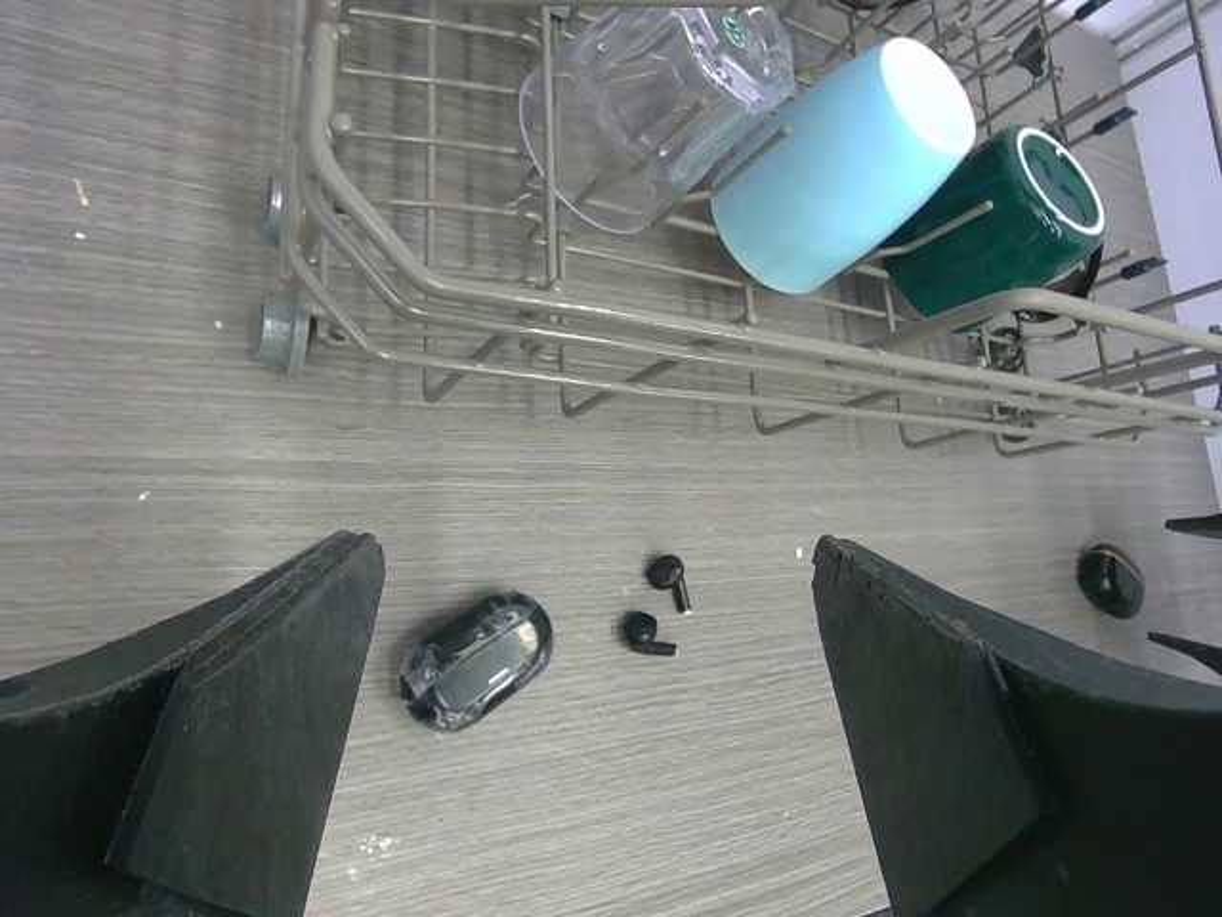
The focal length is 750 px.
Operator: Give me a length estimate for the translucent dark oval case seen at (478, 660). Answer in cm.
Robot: 6
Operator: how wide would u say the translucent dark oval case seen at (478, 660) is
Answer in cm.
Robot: 4
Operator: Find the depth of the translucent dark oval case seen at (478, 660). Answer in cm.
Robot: 29
